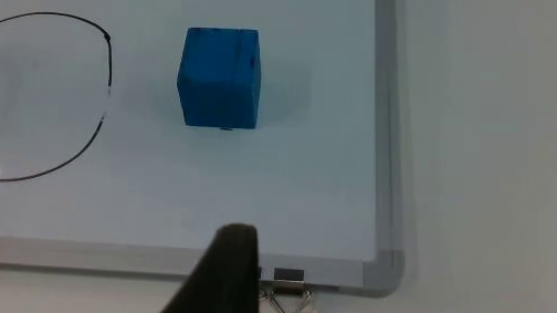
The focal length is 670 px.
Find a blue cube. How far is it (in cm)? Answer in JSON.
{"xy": [219, 79], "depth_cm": 43.5}
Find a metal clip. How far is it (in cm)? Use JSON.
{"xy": [287, 292], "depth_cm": 40.3}
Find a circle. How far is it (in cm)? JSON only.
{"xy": [23, 95], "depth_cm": 49.8}
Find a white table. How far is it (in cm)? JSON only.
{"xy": [519, 83], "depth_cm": 50.4}
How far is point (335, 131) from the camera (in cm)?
47.3
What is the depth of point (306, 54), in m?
0.52
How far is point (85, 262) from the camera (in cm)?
41.4
